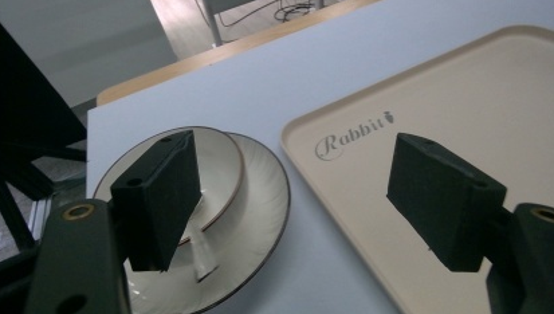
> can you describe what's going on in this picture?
a gripper with two dark fingers is held over a pale table with a wooden edge. there's some round white dishware with a dark rim on the left and a flat tray with writing on it on the right. some cables are lying on the floor in the background.
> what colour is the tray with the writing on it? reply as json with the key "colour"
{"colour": "beige"}
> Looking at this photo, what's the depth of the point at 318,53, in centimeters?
45.2
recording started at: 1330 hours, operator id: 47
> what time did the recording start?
the recording started at 1330 hours.
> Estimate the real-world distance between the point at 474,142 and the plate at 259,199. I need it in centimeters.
21.5
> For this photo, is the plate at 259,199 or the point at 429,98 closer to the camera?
plate at 259,199
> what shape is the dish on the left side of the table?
round, like a circle
